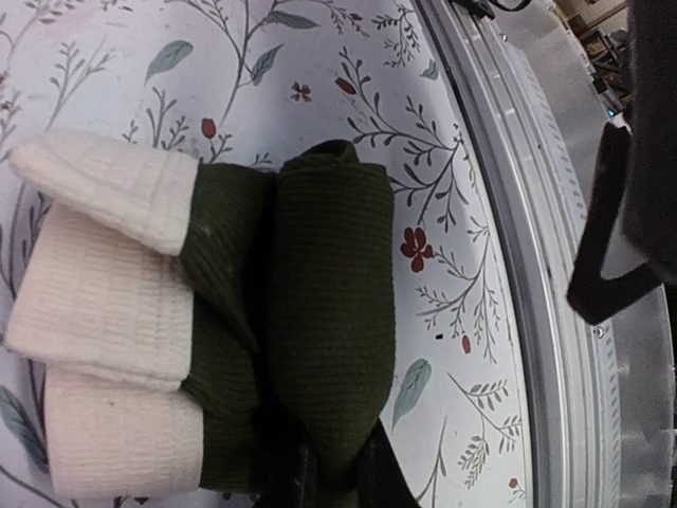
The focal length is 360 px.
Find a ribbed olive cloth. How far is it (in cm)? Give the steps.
Position in the image: (332, 306)
Edge pixels: (270, 313), (394, 313)
Size in the image = 394 - 270 = 124 px
True size ~ 3.0 cm
Distance = focal length * true size / size in the image = 360 * 3.0 / 124 = 8.7 cm
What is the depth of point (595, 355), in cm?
21.9
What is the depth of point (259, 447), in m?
0.076
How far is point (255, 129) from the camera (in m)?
0.124
